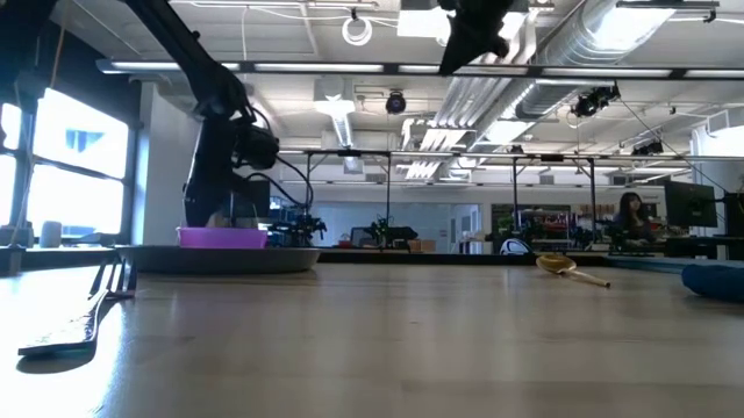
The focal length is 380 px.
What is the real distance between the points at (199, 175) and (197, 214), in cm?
6.3
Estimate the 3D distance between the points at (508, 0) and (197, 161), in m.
0.516
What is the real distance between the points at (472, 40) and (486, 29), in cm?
4.3
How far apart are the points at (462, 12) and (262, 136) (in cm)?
38.9
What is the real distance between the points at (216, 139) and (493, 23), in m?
0.452
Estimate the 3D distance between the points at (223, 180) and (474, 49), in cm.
43.6
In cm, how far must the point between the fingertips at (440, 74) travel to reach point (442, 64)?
1.5
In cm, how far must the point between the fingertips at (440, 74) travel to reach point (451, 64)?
2.5
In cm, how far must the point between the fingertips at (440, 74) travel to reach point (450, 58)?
2.8
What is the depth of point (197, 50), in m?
0.595
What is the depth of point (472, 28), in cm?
49.6
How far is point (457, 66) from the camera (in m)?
0.547
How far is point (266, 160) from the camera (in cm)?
69.8
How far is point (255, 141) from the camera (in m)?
0.665
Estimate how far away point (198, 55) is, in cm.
59.7
